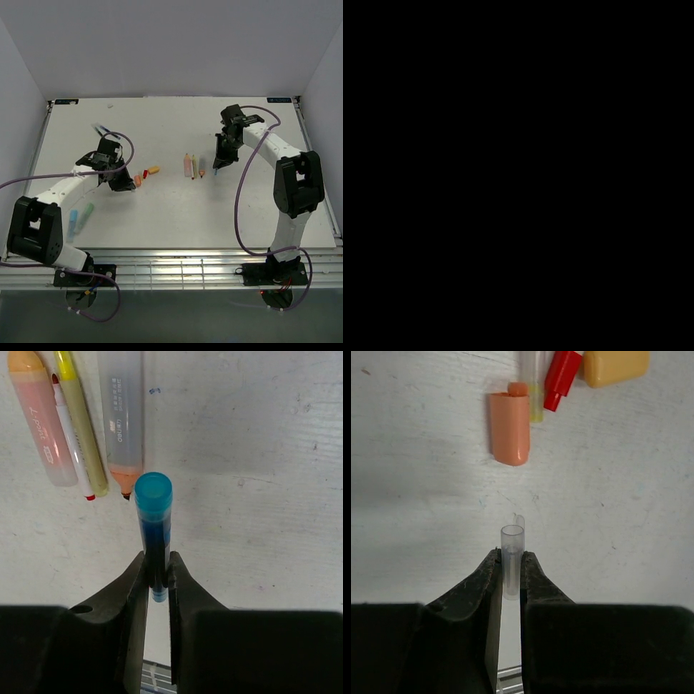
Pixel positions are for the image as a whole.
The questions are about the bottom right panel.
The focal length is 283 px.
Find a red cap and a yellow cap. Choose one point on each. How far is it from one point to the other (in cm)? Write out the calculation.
Red cap: at (562, 372), depth ≈ 16.1 cm
Yellow cap: at (616, 365), depth ≈ 16.5 cm
Gap across the image ≈ 3.3 cm
Depth gap = 16.5 - 16.1 = 0.4 cm
Total distance = √(gap across the image² + depth gap²) = √(3.3² + 0.4²) = 3.3 cm
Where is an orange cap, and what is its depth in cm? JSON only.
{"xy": [510, 426], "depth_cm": 15.7}
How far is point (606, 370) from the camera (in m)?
0.163
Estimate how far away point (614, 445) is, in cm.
21.6
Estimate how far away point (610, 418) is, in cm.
20.3
